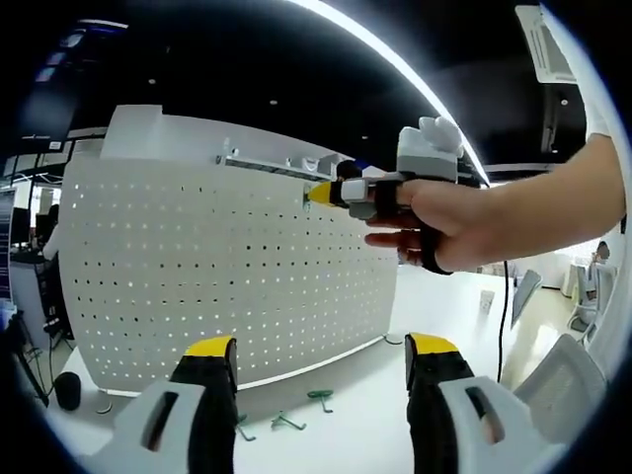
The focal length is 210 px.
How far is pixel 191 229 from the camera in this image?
0.24 metres

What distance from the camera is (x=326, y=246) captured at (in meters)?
0.38

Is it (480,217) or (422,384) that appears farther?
(480,217)

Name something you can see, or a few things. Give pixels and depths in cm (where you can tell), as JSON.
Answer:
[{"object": "pegboard", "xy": [217, 267], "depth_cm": 26.8}, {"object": "white table", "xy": [375, 425]}]

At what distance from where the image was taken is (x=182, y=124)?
2.01m

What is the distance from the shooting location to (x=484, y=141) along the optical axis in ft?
8.34

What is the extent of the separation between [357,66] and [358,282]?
237.1cm

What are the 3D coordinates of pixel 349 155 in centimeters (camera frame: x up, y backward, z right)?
(160.3, -366.2, 56.3)

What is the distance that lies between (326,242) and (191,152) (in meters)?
2.69

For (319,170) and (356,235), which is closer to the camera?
(356,235)

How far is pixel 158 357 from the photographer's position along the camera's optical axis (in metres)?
0.21

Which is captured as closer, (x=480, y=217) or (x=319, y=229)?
(x=480, y=217)

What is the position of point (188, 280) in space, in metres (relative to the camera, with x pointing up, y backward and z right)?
(-0.054, -0.242, -0.179)

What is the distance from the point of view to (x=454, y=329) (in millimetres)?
527

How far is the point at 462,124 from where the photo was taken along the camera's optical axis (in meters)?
2.33

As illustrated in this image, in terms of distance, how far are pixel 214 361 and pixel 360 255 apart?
15.39 inches

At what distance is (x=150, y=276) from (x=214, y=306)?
10.5 centimetres

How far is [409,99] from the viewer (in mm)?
2102
